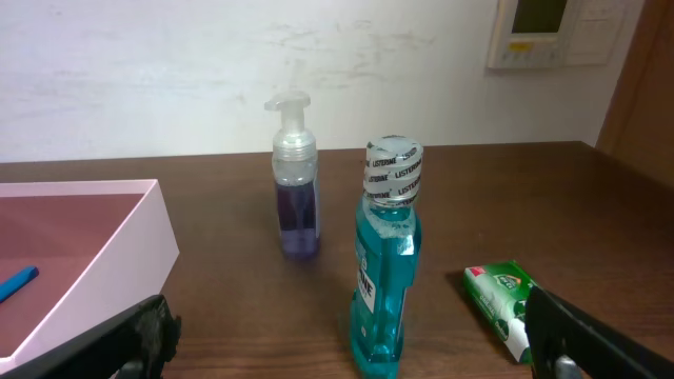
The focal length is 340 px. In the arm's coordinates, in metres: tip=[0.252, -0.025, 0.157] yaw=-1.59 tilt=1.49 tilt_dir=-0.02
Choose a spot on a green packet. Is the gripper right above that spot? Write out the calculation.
Green packet: at (499, 283)
Going straight down, the gripper lands: below the image
Offset right in the image ≈ 0.142 m
Offset up in the image ≈ 0.150 m
Image right, in the arm's axes = (cos(yaw), sin(yaw)) = (cos(-1.59), sin(-1.59)) = (-0.019, -1.000)
Image up, in the arm's axes = (-sin(yaw), cos(yaw)) = (1.000, -0.019)
Move = offset right × image right + offset up × image up = 0.142 × (-0.019, -1.000) + 0.150 × (1.000, -0.019) = (0.147, -0.145) m
Goal = tip + move = (0.252, -0.025) + (0.147, -0.145) = (0.399, -0.170) m
Distance to move = √(0.147² + (-0.145)²) = 0.206 m
Lined up (within 0.02 m)? 0.206 ≥ 0.02, so no
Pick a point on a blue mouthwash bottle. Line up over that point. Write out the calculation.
Blue mouthwash bottle: at (387, 220)
Going straight down, the gripper lands: below the image
Offset right in the image ≈ 0.029 m
Offset up in the image ≈ 0.091 m
Image right, in the arm's axes = (cos(yaw), sin(yaw)) = (cos(-1.59), sin(-1.59)) = (-0.019, -1.000)
Image up, in the arm's axes = (-sin(yaw), cos(yaw)) = (1.000, -0.019)
Move = offset right × image right + offset up × image up = 0.029 × (-0.019, -1.000) + 0.091 × (1.000, -0.019) = (0.090, -0.031) m
Goal = tip + move = (0.252, -0.025) + (0.090, -0.031) = (0.342, -0.056) m
Distance to move = √(0.090² + (-0.031)²) = 0.095 m
Lined up before moving (within 0.02 m)? 0.095 ≥ 0.02, so no
